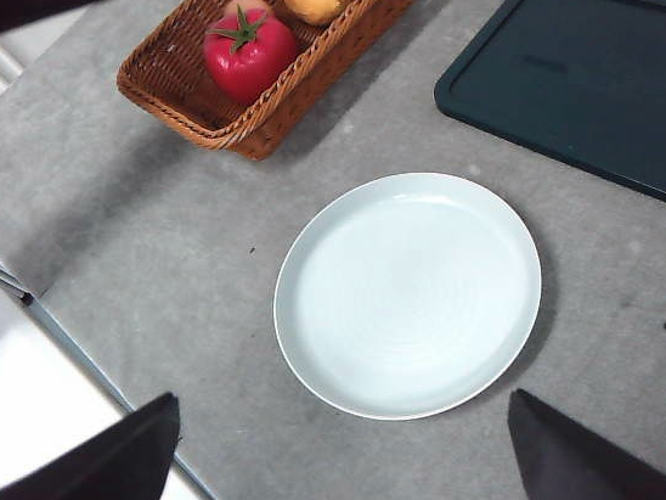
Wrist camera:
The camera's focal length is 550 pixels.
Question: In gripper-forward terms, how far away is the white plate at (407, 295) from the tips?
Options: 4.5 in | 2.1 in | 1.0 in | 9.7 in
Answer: 9.7 in

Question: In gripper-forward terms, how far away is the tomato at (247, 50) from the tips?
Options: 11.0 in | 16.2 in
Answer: 16.2 in

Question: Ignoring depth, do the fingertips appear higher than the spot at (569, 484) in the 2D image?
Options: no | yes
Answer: yes

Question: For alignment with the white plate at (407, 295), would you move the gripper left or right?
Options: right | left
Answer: right

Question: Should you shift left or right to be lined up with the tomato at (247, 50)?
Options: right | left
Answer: left

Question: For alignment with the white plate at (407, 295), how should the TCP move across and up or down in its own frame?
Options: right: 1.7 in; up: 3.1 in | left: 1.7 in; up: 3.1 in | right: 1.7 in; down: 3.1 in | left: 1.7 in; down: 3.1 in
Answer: right: 1.7 in; down: 3.1 in

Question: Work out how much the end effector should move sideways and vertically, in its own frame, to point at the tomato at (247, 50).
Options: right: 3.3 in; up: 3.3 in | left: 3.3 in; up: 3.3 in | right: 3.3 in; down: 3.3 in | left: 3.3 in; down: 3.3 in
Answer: left: 3.3 in; up: 3.3 in

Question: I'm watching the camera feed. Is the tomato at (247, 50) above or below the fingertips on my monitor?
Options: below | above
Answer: above

